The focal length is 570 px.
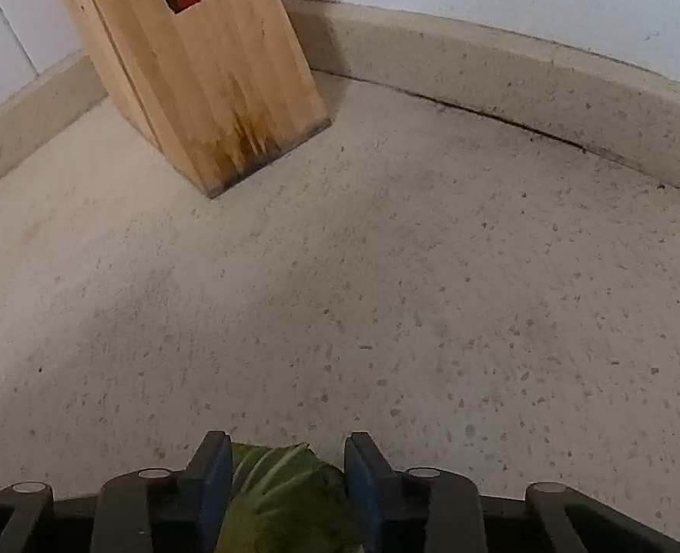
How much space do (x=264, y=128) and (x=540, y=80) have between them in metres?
0.131

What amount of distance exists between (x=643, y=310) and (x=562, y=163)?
0.083 meters

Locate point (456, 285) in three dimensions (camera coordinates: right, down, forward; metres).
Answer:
(0.042, 0.003, 0.205)

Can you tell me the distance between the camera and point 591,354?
0.572 ft

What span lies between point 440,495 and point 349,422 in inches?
3.53

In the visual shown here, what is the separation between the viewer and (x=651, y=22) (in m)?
0.189

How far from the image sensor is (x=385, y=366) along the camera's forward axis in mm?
190

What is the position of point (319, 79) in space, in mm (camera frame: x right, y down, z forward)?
(-11, -115, 325)

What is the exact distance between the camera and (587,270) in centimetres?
19.6

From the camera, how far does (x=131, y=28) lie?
22.2 centimetres

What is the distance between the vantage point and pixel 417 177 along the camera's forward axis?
0.821 ft

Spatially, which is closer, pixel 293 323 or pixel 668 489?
pixel 668 489

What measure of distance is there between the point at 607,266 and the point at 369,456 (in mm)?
126

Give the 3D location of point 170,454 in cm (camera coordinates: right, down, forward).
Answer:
(-5.7, 6.0, 18.3)

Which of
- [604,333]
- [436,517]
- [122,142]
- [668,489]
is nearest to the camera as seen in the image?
[436,517]

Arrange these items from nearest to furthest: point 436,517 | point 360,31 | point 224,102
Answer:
point 436,517
point 224,102
point 360,31

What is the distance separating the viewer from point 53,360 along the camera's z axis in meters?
0.225

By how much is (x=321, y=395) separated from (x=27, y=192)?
0.843 feet

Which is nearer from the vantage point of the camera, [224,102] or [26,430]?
[26,430]

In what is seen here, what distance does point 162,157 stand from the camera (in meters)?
0.311

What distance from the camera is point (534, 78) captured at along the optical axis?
236 millimetres

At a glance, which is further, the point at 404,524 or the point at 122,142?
the point at 122,142

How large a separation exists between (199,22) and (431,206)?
128 mm
